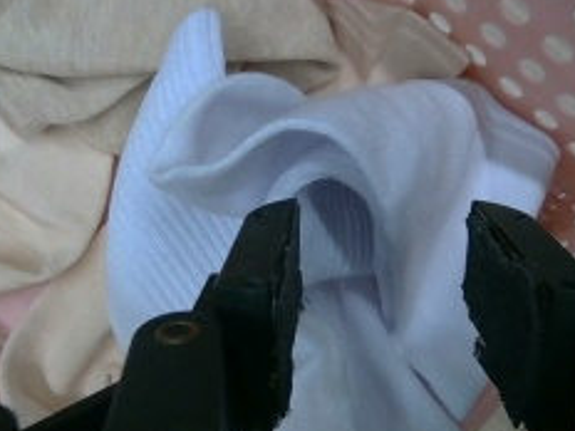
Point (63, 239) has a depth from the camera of 7.0 in.
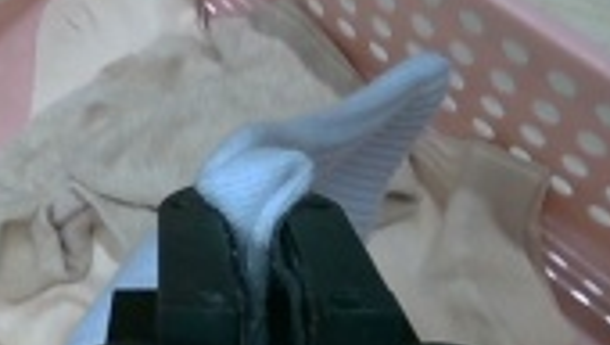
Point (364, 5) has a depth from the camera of 10.5 in.
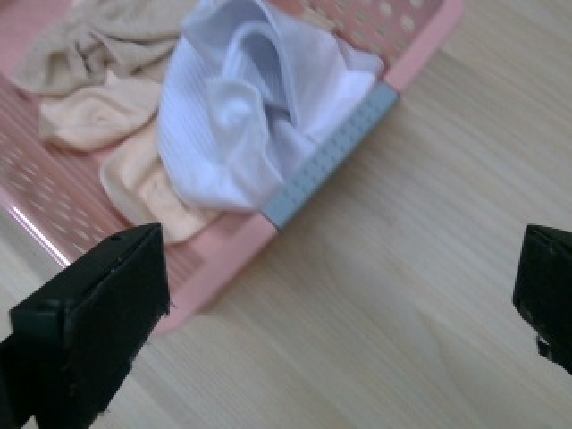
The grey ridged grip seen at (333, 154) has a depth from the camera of 6.2 in.
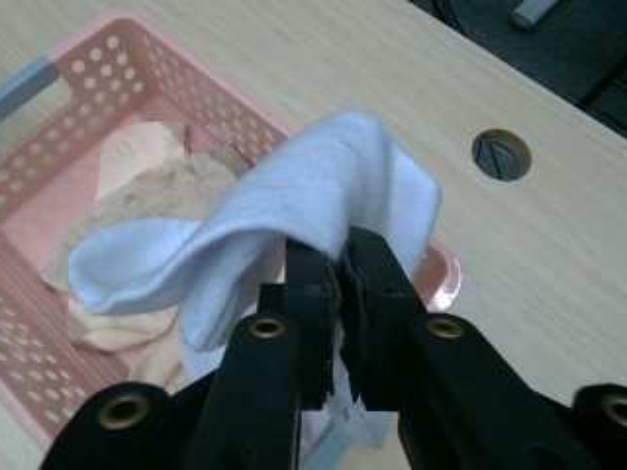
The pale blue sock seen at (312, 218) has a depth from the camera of 4.0 in.
